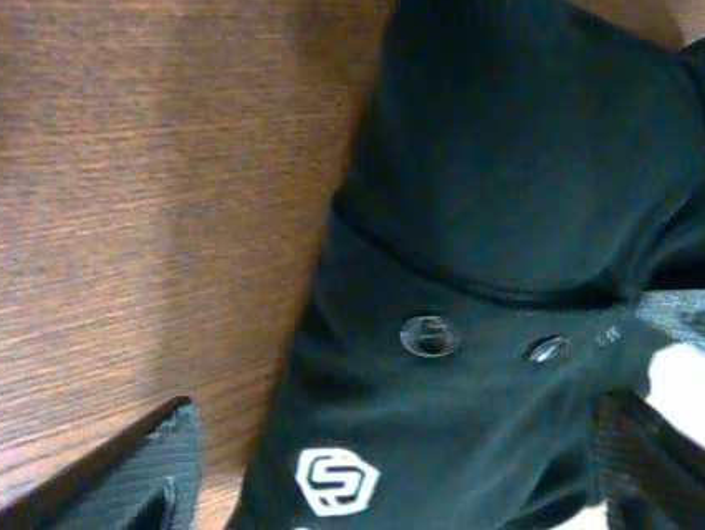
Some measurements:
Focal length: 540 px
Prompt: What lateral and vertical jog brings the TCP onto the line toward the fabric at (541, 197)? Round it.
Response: Right: 4 cm and up: 1 cm

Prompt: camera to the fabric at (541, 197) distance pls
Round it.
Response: 15 cm

